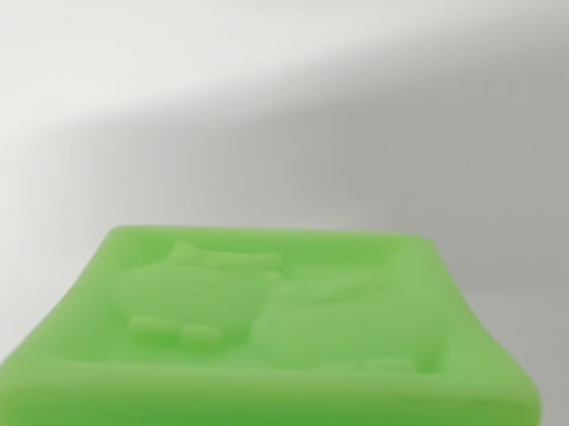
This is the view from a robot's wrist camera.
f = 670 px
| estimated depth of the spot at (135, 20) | 0.17 metres. |
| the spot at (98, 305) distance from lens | 0.08 metres. |
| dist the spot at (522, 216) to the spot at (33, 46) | 0.14 metres. |
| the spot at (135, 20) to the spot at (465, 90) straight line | 0.09 metres. |
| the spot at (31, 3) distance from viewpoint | 0.17 metres. |
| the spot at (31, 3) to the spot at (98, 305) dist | 0.12 metres. |
